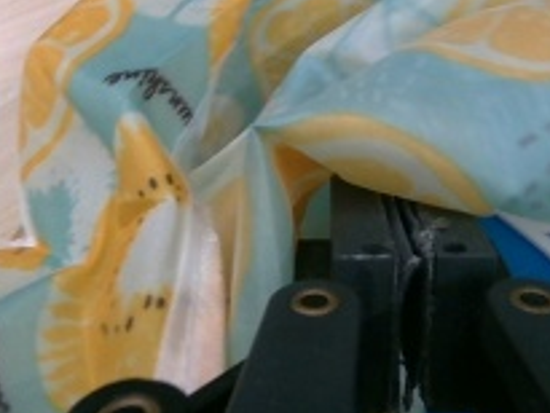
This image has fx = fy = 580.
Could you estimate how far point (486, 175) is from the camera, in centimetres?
It's about 8.8 centimetres away.
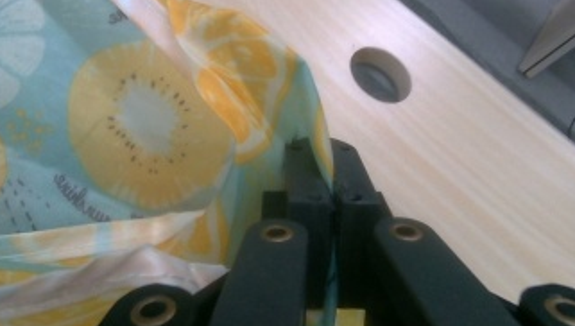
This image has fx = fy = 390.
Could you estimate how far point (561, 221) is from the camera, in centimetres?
It's about 28.6 centimetres away.
